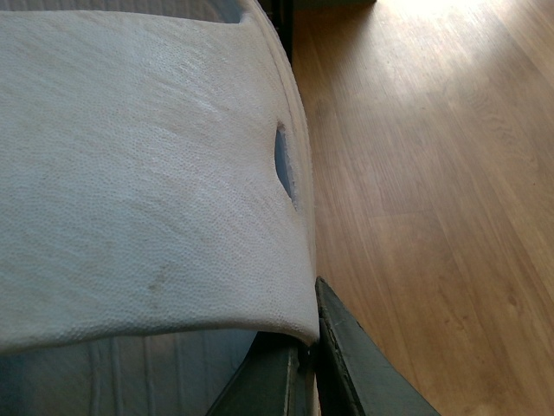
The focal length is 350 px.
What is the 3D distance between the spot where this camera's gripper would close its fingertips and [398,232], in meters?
0.48

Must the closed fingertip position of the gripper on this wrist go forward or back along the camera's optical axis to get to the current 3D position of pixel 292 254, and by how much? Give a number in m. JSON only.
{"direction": "back", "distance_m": 0.024}

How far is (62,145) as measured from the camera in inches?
2.37

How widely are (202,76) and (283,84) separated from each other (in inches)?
1.21

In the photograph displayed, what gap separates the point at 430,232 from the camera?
53.7 cm

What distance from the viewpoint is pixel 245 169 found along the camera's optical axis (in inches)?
2.81

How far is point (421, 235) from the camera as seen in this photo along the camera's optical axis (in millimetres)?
536

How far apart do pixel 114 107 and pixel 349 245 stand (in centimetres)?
49.6

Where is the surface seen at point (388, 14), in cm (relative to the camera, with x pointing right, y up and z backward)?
(25.8, 46.0, -79.5)

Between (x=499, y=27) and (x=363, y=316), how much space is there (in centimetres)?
72.8

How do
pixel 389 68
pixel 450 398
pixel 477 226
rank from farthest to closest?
pixel 389 68 → pixel 477 226 → pixel 450 398

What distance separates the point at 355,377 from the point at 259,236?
0.104 ft

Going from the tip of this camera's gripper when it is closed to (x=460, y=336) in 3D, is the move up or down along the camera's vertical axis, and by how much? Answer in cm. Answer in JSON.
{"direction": "down", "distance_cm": 14.6}

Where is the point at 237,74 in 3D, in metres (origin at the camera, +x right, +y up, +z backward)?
(-0.009, 0.032, -0.080)

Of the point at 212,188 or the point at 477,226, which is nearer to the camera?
the point at 212,188

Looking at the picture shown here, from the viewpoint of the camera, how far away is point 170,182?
0.202 feet

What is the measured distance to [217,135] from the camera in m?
0.07

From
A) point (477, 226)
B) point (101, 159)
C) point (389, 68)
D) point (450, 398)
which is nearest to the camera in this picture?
point (101, 159)

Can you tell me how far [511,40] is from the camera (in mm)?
744

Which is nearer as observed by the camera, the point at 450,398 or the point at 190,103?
the point at 190,103

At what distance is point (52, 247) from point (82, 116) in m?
0.02

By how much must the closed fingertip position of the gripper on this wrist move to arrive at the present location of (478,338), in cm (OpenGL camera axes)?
(26.2, -14.7, -35.9)

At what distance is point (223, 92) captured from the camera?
75mm

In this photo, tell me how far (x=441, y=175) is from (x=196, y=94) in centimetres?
59.7

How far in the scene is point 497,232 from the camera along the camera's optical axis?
53.3 centimetres

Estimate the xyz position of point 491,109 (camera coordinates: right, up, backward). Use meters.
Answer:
(0.408, 0.196, -0.652)

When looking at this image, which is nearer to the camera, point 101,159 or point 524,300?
point 101,159
